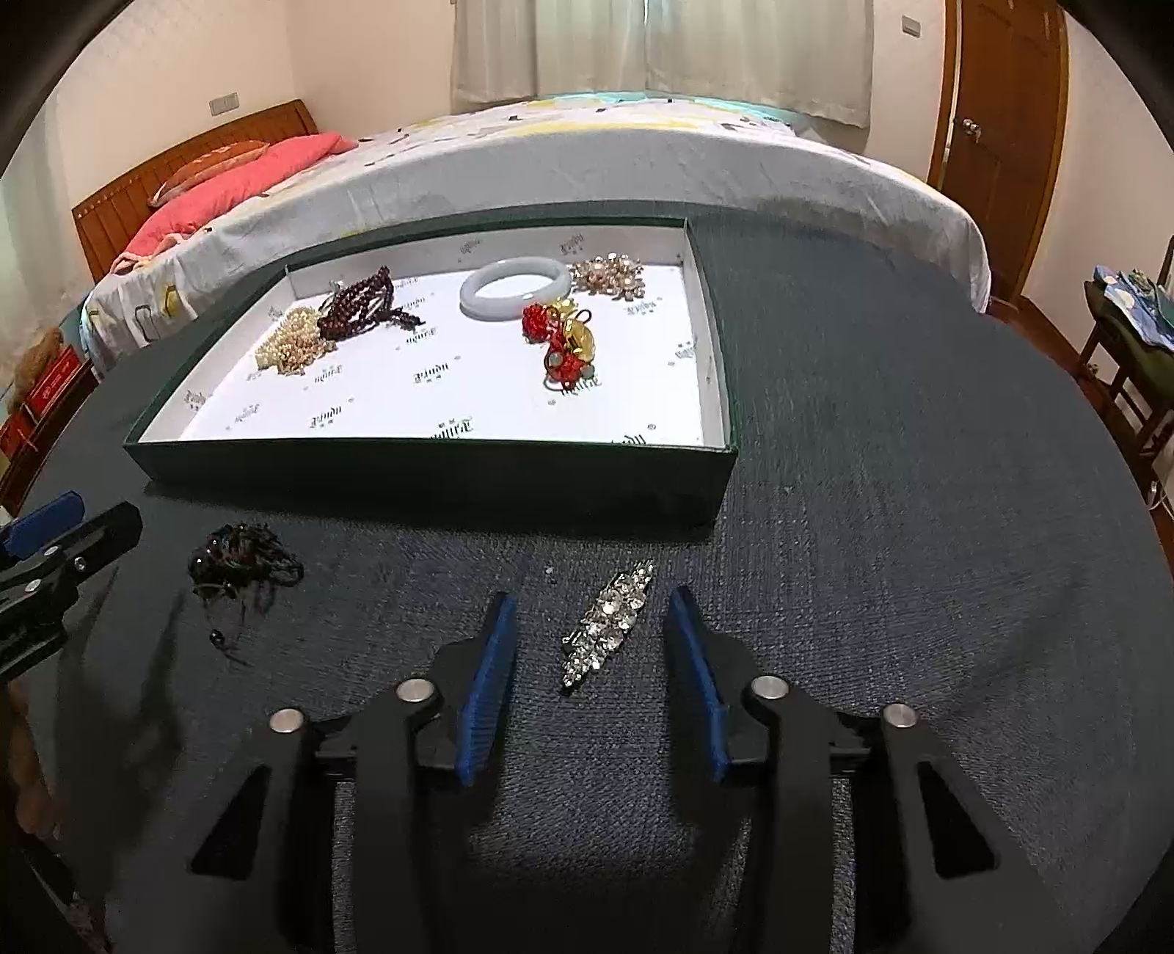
- Camera-to-silver sparkly brooch @ [609, 621] range (cm)? A rough figure will do. Return JSON.
- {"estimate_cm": 12}
- Determine whether the silver sparkly brooch @ [609, 621] is narrower than 2.4 cm. Return JSON.
- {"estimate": true}
